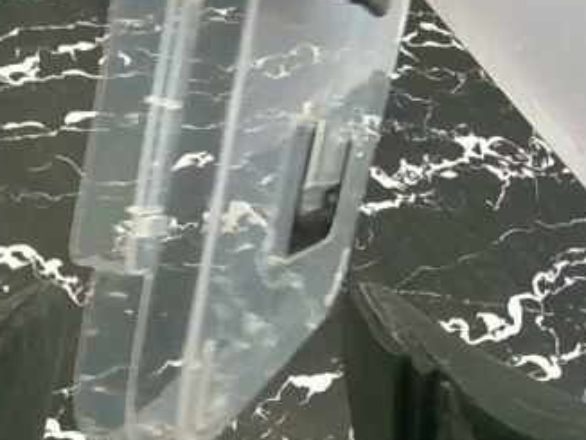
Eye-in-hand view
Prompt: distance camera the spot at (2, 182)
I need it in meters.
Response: About 0.43 m from the camera.

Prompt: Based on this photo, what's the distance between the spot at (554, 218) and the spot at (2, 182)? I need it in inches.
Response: Approximately 17 in.

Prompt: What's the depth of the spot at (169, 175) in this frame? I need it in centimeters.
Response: 14 cm, roughly.

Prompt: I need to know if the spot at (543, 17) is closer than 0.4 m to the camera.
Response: No.

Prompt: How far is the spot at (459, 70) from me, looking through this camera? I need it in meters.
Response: The depth is 0.70 m.

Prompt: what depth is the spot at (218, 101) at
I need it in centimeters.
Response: Estimated at 14 cm.

